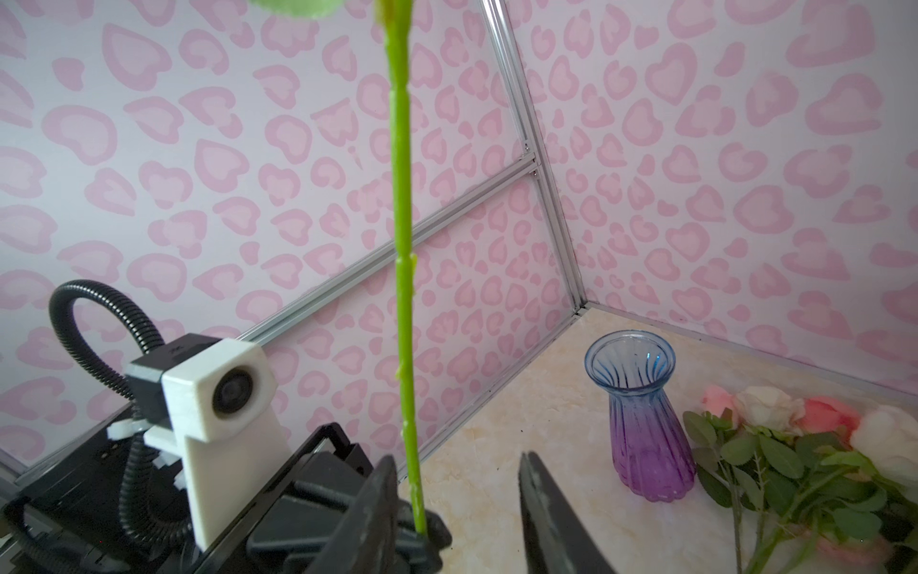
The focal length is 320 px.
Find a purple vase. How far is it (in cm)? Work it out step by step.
Pixel: (629, 361)
Edge pixels: (621, 331), (671, 501)
Apparent size = sqrt((671 - 621)**2 + (501 - 331)**2) = 177 px
Physical size ~ 22.7 cm
Depth = focal length * physical size / apparent size = 320 * 22.7 / 177 = 41.0 cm
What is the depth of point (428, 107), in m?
0.645
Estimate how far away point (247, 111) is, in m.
0.515
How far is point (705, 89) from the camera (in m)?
0.461
